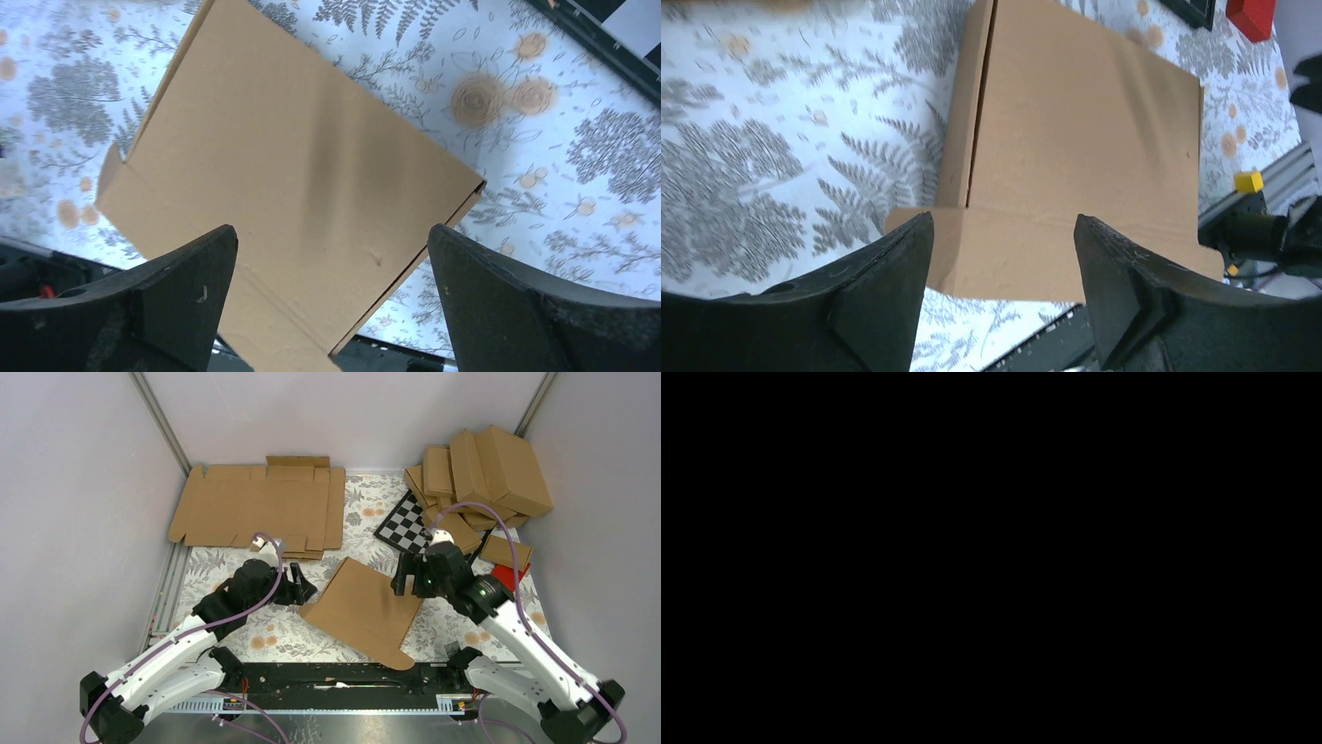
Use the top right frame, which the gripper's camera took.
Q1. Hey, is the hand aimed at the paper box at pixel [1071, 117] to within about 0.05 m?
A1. no

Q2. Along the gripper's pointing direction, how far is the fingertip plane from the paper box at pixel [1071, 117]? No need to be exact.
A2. around 0.14 m

